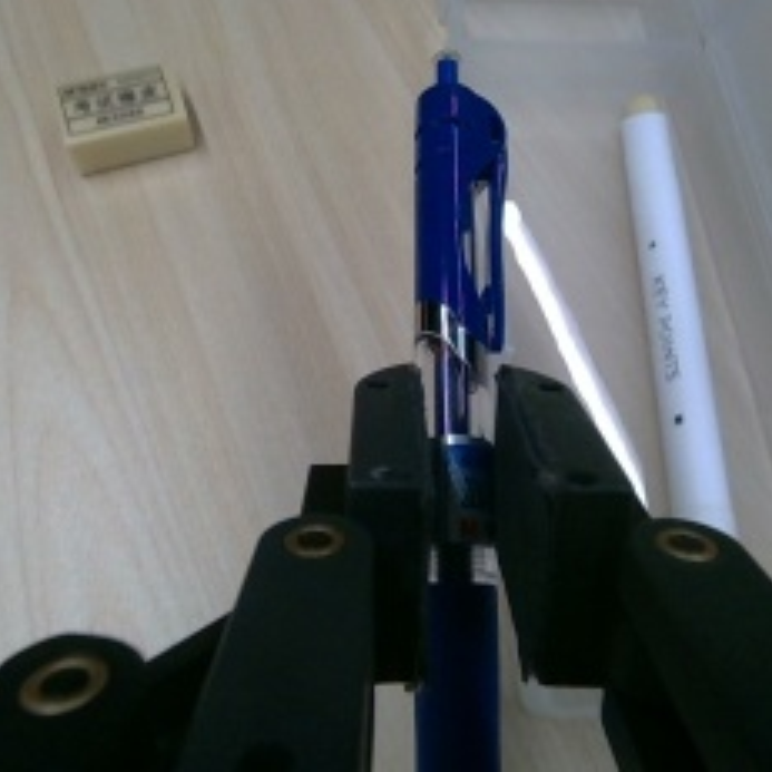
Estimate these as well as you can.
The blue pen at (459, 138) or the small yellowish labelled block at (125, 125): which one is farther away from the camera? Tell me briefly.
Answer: That's the small yellowish labelled block.
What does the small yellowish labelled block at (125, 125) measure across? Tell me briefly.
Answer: About 3.1 centimeters across.
